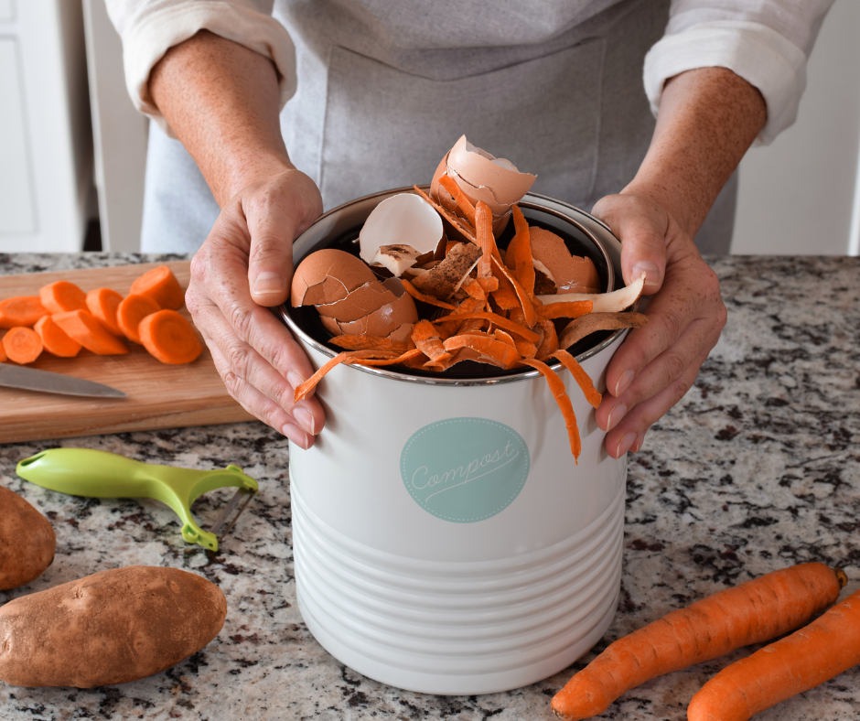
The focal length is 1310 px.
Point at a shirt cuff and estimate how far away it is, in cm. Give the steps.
Location: (739, 59)
Edges: (651, 48), (805, 80)
Size in the image = √((805 - 651)² + (80 - 48)²) = 157 px
Real size ≈ 10.5 cm
Distance from the camera = focal length × real size / size in the image = 1310 × 10.5 / 157 = 87.6 cm
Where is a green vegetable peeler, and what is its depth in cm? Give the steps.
Location: (140, 485)
Edges: (21, 461), (246, 505)
Size in the image = √((246 - 21)² + (505 - 461)²) = 229 px
Real size ≈ 13.9 cm
Distance from the camera = focal length × real size / size in the image = 1310 × 13.9 / 229 = 79.5 cm
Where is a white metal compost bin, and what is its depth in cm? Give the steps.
Location: (456, 508)
Edges: (402, 189), (456, 691)
Size in the image = √((456 - 402)² + (691 - 189)²) = 505 px
Real size ≈ 24.2 cm
Distance from the camera = focal length × real size / size in the image = 1310 × 24.2 / 505 = 62.8 cm
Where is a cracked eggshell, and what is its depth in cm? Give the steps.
Location: (382, 318)
Edges: (332, 334), (415, 308)
Size in the image = √((415 - 332)² + (334 - 308)²) = 87 px
Real size ≈ 4.0 cm
Distance from the camera = focal length × real size / size in the image = 1310 × 4.0 / 87 = 60.2 cm
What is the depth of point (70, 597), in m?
0.659
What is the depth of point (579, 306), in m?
0.595
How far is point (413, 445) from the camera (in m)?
0.585
